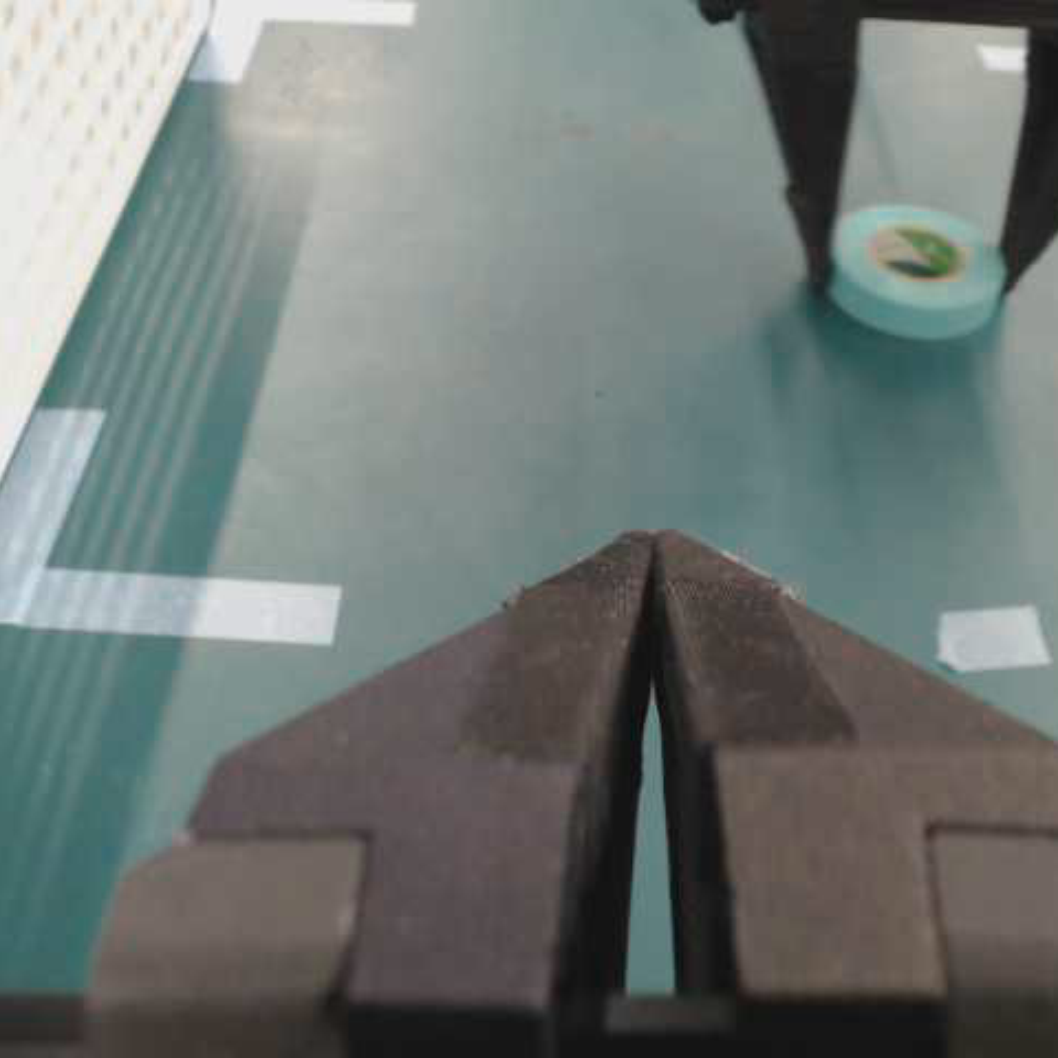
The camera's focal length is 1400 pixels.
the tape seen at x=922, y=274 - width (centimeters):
4.8
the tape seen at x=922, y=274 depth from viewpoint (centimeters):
39.9
